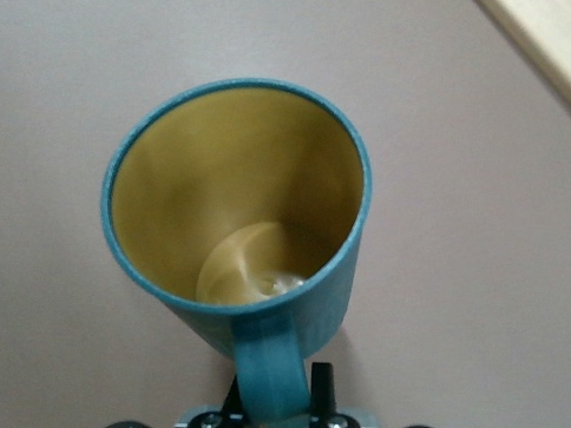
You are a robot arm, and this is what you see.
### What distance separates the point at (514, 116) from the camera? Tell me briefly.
30.6 cm or so.

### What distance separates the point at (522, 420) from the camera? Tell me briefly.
23.0 cm or so.

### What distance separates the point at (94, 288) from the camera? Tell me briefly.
27.8 cm or so.

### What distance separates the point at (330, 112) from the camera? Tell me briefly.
14.5 cm or so.

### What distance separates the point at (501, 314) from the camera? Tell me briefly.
25.4 cm or so.

